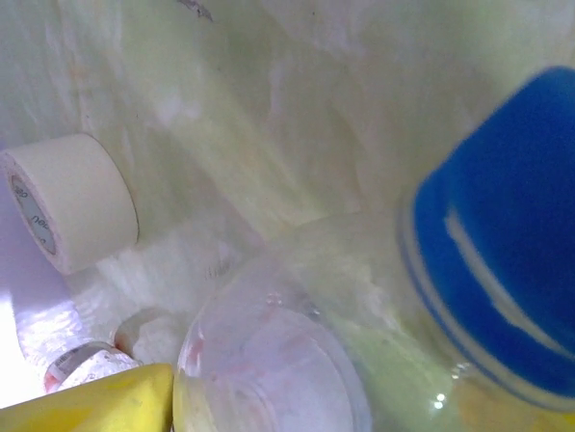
### Which direction along each gripper axis, and how far, to get the fingertips on the white tape roll located at 73,202?
(A) 10.7 centimeters left, 1.5 centimeters up and 8.6 centimeters forward (B) 10.7 centimeters right, 1.5 centimeters up and 8.6 centimeters forward
(A)

